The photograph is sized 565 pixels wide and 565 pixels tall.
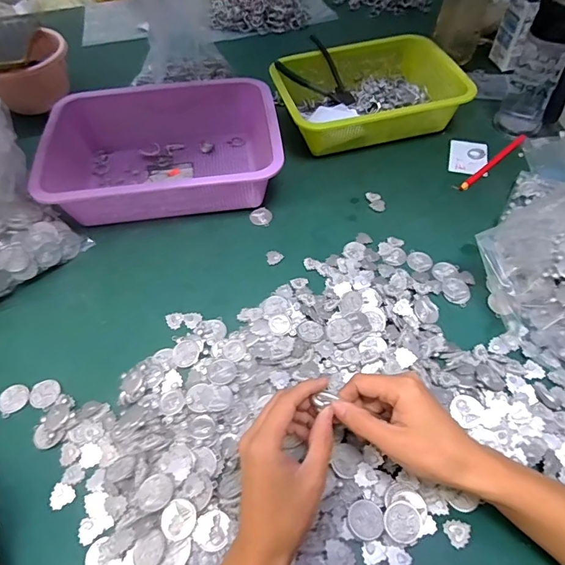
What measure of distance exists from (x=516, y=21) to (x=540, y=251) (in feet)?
1.578

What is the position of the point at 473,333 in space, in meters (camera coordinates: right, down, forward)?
(0.200, 0.054, 0.458)

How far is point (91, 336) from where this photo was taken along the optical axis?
1.588ft

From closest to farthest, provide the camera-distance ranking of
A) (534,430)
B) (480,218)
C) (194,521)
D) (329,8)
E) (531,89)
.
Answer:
(194,521)
(534,430)
(480,218)
(531,89)
(329,8)

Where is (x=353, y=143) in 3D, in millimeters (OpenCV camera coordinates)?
(104, -204, 640)

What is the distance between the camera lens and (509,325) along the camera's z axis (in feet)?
1.498

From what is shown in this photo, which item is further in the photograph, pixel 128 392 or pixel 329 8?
pixel 329 8

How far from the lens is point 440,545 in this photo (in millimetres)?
348

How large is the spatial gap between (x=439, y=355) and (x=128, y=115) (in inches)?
21.82

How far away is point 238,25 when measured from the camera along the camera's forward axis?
35.11 inches

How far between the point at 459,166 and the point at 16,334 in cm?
61.4

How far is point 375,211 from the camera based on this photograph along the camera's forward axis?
58.0cm

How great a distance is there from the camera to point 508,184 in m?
0.602

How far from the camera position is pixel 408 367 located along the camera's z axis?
426 mm

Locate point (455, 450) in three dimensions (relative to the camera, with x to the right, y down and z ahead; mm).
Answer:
(124, 121, 313)

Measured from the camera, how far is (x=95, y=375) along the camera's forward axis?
0.451 meters

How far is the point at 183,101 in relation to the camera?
2.171ft

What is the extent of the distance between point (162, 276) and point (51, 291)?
0.436ft

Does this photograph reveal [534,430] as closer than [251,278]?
Yes

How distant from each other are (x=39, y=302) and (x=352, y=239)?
0.383 m

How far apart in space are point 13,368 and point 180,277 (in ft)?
0.653

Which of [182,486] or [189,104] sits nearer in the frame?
[182,486]

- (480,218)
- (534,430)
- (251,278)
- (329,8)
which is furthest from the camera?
(329,8)
